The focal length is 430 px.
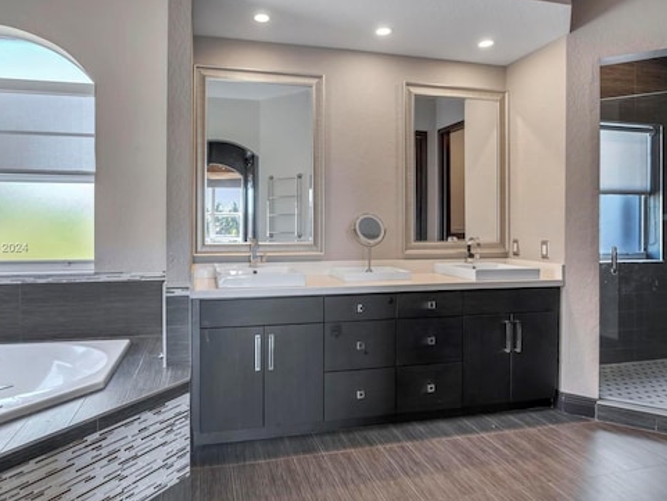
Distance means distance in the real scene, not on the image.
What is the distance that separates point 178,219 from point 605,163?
2.90 metres

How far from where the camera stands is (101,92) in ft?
8.43

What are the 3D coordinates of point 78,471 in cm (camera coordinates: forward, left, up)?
(154, 96, -83)

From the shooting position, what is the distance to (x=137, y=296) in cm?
262

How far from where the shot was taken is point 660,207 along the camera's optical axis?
3.47 meters

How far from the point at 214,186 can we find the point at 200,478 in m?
1.74

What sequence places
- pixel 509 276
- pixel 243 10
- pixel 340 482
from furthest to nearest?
1. pixel 509 276
2. pixel 243 10
3. pixel 340 482

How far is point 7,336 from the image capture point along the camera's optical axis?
239 cm

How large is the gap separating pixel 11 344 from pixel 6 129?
4.27 ft

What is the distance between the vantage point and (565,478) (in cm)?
216

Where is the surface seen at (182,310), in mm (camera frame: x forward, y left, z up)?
(2154, 783, -306)

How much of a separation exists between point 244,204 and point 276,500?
1.78 metres

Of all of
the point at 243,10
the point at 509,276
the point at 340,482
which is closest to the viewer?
the point at 340,482

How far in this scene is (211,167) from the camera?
283cm

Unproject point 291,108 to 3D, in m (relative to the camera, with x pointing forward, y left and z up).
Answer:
(2.98, 0.30, 0.99)

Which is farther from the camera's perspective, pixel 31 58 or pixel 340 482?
pixel 31 58

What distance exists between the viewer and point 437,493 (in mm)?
1995

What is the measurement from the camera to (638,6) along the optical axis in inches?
109

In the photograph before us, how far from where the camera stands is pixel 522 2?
2538 millimetres

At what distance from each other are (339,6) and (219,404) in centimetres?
233

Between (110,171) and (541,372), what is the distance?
306cm

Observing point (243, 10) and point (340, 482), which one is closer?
point (340, 482)

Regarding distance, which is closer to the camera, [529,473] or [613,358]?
[529,473]
